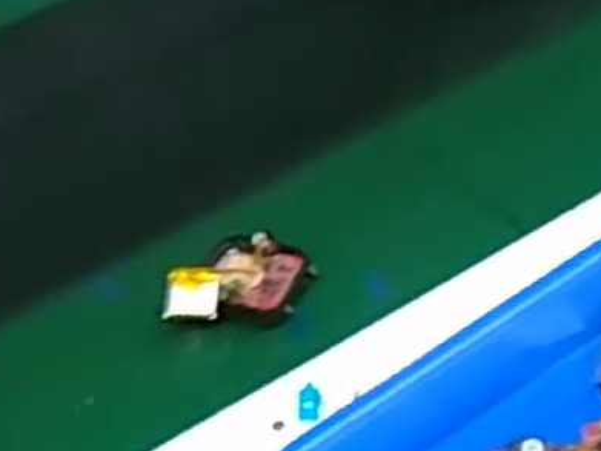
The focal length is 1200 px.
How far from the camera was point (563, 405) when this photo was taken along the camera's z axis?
412 millimetres

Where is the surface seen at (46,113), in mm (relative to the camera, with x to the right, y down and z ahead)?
(-244, -107, 1163)

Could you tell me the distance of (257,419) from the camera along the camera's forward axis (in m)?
0.421

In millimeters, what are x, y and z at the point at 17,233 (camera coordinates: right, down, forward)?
(-286, 8, 1216)

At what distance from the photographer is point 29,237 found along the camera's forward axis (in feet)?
3.990

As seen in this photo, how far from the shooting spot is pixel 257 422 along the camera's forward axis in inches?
16.53

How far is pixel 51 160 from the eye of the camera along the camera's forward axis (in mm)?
1190

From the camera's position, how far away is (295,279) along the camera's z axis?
0.465 m

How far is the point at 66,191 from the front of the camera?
1.204 m

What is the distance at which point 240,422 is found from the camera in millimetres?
421

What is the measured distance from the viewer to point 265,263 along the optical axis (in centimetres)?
47.3

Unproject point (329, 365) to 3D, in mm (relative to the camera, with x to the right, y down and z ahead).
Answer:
(11, 51, 436)
